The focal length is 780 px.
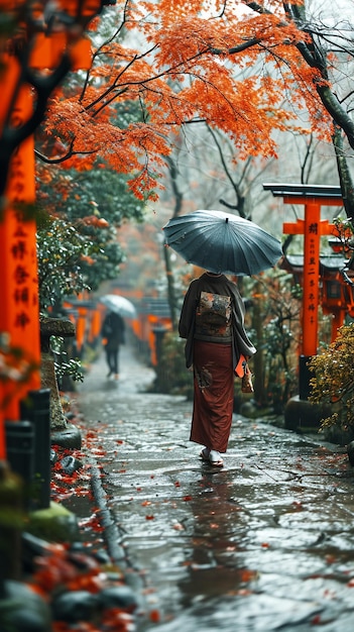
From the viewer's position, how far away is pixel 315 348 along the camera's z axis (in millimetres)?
13945

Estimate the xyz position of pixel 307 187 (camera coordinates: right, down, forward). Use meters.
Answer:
(2.30, -2.27, 13.77)

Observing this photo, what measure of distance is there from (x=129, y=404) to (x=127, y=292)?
39981 mm

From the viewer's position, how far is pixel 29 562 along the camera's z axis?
5188mm

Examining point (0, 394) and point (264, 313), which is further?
point (264, 313)

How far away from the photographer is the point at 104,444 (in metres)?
12.3

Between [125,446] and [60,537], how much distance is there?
6.11 m

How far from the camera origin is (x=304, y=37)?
9.92 m

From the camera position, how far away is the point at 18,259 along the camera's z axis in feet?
19.2

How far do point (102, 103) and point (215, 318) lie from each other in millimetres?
5766

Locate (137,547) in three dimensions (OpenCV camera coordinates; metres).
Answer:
(-0.32, 1.91, 6.44)

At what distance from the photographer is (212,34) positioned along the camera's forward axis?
34.7ft

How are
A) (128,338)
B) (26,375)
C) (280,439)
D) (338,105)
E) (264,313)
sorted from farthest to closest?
1. (128,338)
2. (264,313)
3. (280,439)
4. (338,105)
5. (26,375)

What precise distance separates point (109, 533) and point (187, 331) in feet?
12.2

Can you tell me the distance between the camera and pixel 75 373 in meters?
13.1

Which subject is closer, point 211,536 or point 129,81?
point 211,536

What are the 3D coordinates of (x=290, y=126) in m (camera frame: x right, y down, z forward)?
(2.13, -3.53, 14.59)

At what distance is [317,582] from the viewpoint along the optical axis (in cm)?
559

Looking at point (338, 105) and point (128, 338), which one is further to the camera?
point (128, 338)

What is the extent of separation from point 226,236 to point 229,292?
0.70 m

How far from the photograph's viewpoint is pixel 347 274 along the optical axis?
12.5 meters

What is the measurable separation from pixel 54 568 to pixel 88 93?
9476mm

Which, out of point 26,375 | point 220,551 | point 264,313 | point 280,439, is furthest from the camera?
point 264,313
